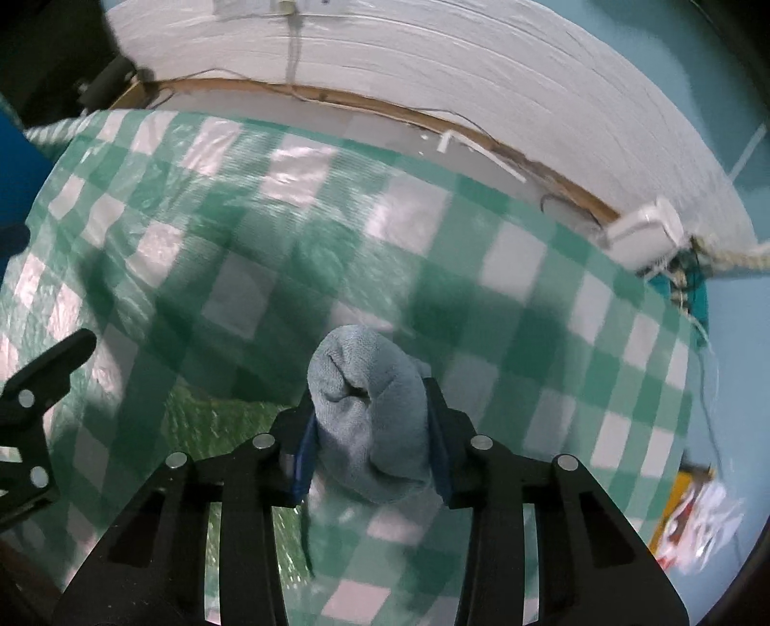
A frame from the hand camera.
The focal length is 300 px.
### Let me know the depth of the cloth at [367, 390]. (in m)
approx. 0.088m

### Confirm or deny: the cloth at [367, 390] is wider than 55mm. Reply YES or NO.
NO

